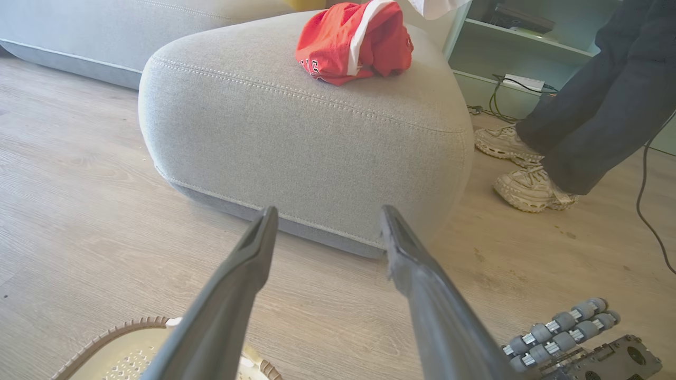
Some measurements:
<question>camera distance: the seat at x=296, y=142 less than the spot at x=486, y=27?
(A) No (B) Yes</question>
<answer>(B)</answer>
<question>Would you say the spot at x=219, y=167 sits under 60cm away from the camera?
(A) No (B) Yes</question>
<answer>(B)</answer>
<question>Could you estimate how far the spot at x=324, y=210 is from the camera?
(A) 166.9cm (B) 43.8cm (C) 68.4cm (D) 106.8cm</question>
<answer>(B)</answer>
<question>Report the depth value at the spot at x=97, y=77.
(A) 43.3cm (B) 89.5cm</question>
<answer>(B)</answer>
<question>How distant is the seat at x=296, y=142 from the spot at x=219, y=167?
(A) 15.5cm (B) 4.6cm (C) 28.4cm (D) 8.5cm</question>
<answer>(A)</answer>
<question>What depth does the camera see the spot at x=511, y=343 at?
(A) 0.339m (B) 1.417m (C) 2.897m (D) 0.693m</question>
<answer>(A)</answer>
